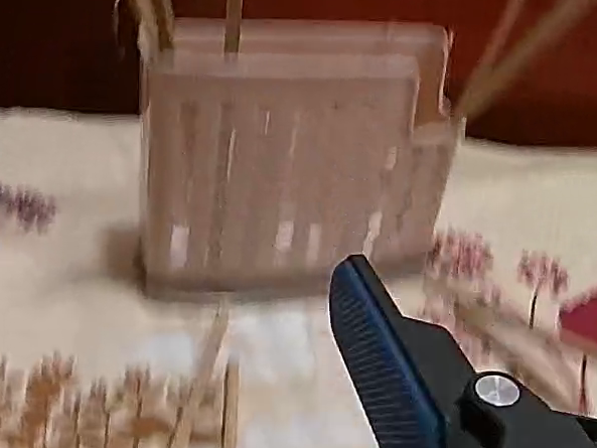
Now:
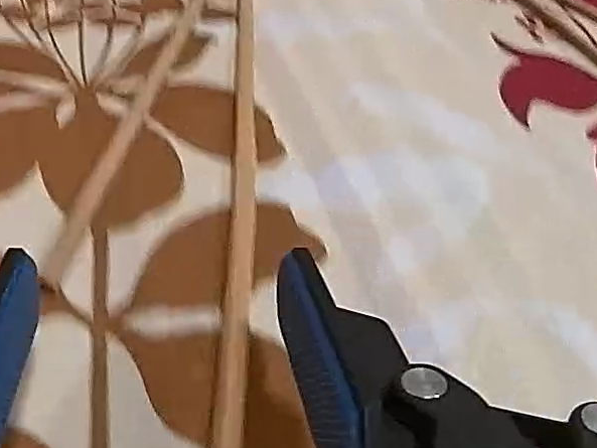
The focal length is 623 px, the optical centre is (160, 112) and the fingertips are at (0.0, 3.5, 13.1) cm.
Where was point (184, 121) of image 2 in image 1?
out of view
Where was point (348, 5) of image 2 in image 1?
[328, 410]
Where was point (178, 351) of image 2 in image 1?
out of view
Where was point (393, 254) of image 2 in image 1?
out of view
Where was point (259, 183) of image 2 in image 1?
out of view
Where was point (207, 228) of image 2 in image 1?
out of view
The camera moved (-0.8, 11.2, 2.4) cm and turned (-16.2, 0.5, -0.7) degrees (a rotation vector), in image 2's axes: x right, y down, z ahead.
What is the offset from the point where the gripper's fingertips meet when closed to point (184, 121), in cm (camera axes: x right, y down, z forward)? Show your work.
Same point in image 1: out of view, so can't triangulate
Estimated depth: about 20.4 cm
Right of the camera = (x - centre x) * depth / focal length = (184 - 160) * 20.4 / 623 = 0.8 cm
Down from the camera = (y - centre y) * depth / focal length = (121 - 112) * 20.4 / 623 = 0.3 cm
Offset = (right, down, depth) - fingertips = (0.8, 0.3, 20.4) - (0.0, 3.5, 13.1) = (0.8, -3.2, 7.3) cm
Between the fingers? no
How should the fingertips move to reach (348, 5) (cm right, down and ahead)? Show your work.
Same point in image 1: (328, 410)
Lens distortion: too large to triangulate
Estimated depth: about 27.6 cm
Right of the camera: about 8.7 cm
Down from the camera: about -4.9 cm
Offset = (right, down, depth) - fingertips = (8.7, -4.9, 27.6) - (0.0, 3.5, 13.1) = (8.7, -8.4, 14.5) cm
Between the fingers? no
